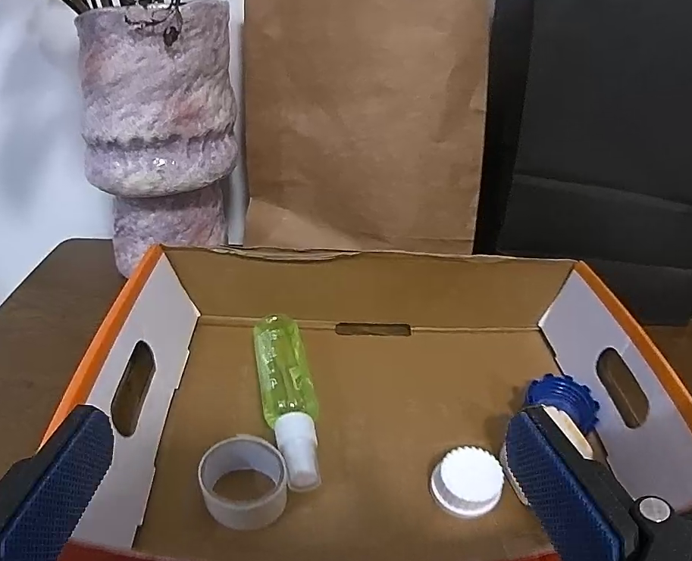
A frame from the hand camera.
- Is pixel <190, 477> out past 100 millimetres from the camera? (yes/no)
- Yes.
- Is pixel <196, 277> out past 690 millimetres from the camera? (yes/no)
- No.
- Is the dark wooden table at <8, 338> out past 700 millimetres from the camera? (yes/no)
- No.
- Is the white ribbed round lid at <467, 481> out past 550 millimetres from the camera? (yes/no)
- No.
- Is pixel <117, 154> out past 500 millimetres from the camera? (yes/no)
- No.
